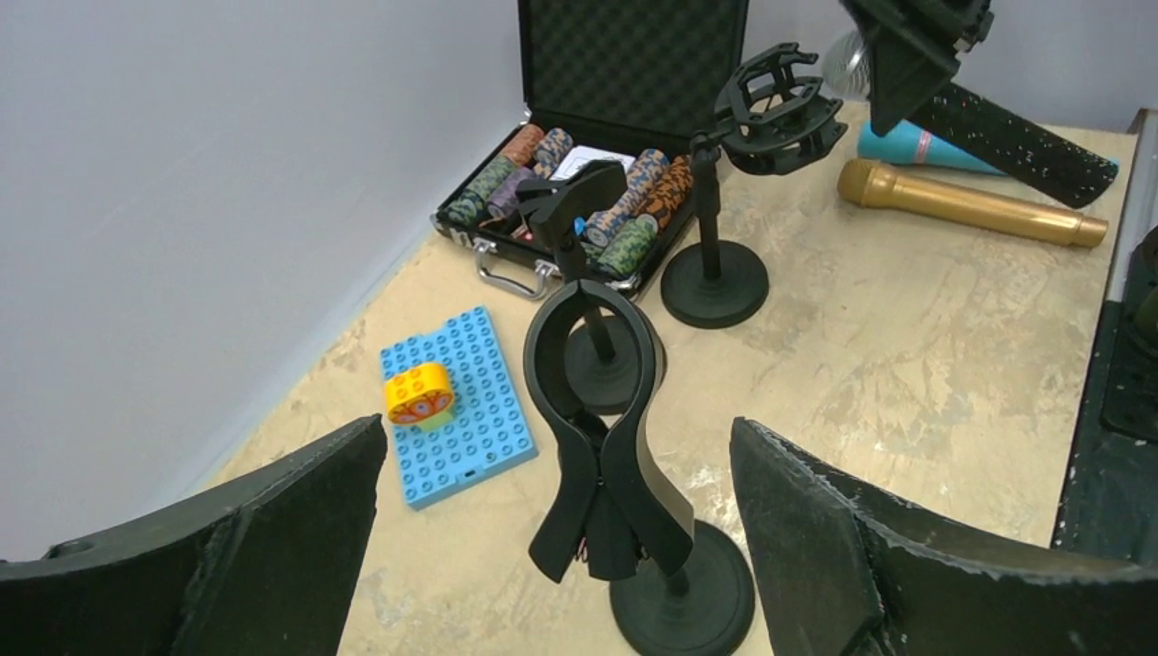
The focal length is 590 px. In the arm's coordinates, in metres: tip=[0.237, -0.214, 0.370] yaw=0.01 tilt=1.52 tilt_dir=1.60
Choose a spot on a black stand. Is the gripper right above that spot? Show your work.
Black stand: pixel (686, 614)
Going straight down, the gripper lands at: (602, 508)
Gap right in the picture ~ -0.004 m
Gap up in the picture ~ 0.035 m, ignoring height (the point only appears below the landing spot because of the viewpoint)
Picture right, in the arm's axes = (cos(yaw), sin(yaw)) = (cos(0.01), sin(0.01)) = (1.000, 0.010)
Picture up, in the arm's axes = (-sin(yaw), cos(yaw)) = (-0.010, 1.000)
Move = gap right * picture right + gap up * picture up = -0.004 * (1.000, 0.010) + 0.035 * (-0.010, 1.000) = (-0.004, 0.035) m
New position = tip + move = (0.237, -0.214) + (-0.004, 0.035) = (0.233, -0.179) m
Length of the move = sqrt((-0.004)**2 + 0.035**2) = 0.035 m
Lined up (within 0.02 m)? 0.035 >= 0.02, so no
